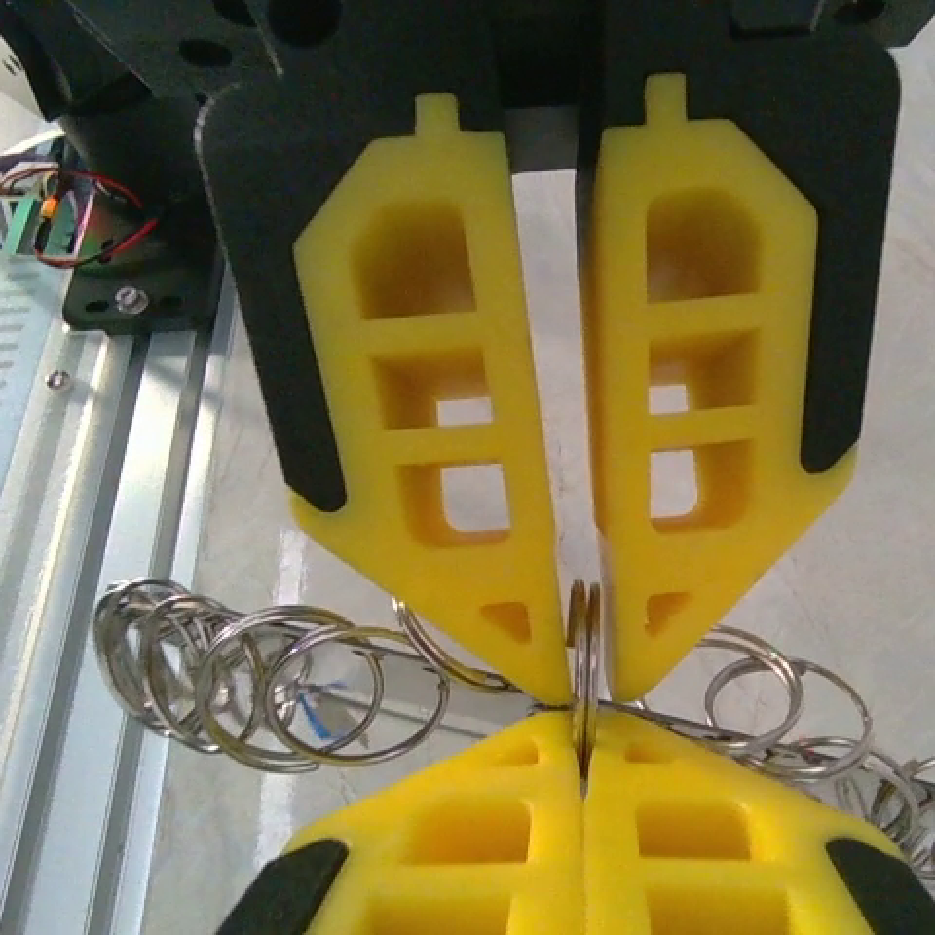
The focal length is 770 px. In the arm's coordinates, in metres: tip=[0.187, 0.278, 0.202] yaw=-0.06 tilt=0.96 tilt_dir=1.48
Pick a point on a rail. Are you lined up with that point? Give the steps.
Rail: pixel (74, 487)
Going straight down, the gripper lands at: (559, 841)
Error right in the picture ~ -0.207 m
Error up in the picture ~ 0.138 m
Picture right, in the arm's axes = (cos(yaw), sin(yaw)) = (cos(-0.06), sin(-0.06)) = (0.998, -0.060)
Picture up, in the arm's axes = (-sin(yaw), cos(yaw)) = (0.060, 0.998)
Move = error right * picture right + error up * picture up = -0.207 * (0.998, -0.060) + 0.138 * (0.060, 0.998) = (-0.198, 0.150) m
New position = tip + move = (0.187, 0.278) + (-0.198, 0.150) = (-0.011, 0.428) m
Distance to move = sqrt((-0.198)**2 + 0.150**2) = 0.248 m
Lined up (within 0.02 m)? 0.248 >= 0.02, so no
